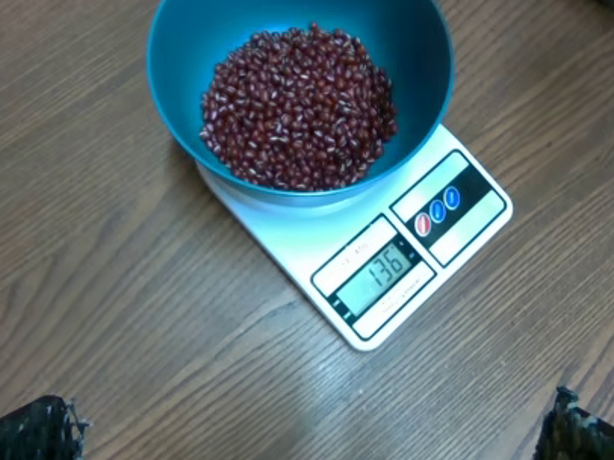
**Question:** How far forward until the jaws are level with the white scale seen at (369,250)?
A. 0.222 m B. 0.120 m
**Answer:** A. 0.222 m

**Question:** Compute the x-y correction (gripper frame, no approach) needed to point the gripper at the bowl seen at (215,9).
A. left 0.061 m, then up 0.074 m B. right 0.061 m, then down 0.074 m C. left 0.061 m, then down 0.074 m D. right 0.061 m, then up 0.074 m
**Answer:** A. left 0.061 m, then up 0.074 m

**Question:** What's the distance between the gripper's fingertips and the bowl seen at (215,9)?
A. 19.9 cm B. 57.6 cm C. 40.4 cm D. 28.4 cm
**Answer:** D. 28.4 cm

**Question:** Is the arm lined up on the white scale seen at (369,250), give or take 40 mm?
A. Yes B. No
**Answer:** B. No

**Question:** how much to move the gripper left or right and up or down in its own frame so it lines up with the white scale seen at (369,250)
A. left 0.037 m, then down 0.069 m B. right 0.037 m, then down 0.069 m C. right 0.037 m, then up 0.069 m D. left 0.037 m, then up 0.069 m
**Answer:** B. right 0.037 m, then down 0.069 m

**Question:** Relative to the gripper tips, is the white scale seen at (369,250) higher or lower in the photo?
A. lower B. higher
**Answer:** B. higher

